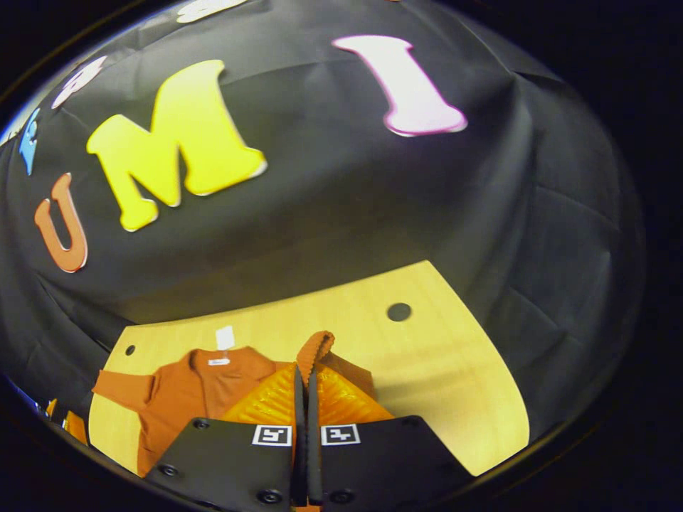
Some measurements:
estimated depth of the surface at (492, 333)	711 millimetres
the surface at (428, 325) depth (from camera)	428 millimetres
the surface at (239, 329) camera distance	505 millimetres
